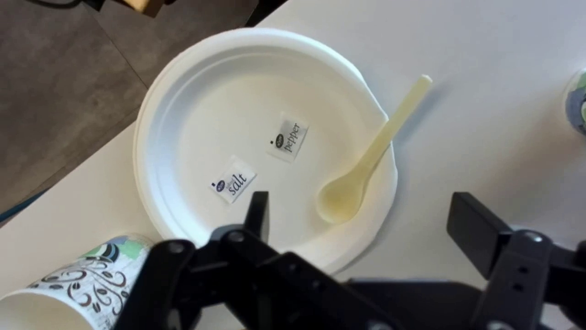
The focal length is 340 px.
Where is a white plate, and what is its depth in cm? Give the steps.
Pixel: (220, 100)
Edges: (138, 117), (397, 170)
Span in pixels = √((397 - 138)² + (170 - 117)²) = 264 px
Real span ≈ 21.9 cm
Depth = focal length × real span / span in pixels = 340 × 21.9 / 264 = 28.2 cm
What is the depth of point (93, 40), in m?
1.16
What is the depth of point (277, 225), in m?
0.31
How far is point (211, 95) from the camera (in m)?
0.29
